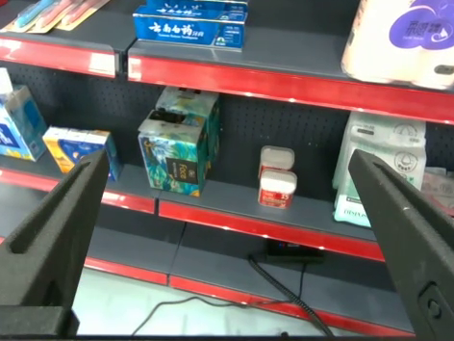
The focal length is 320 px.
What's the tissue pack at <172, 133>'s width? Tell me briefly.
Just about 14.9 cm.
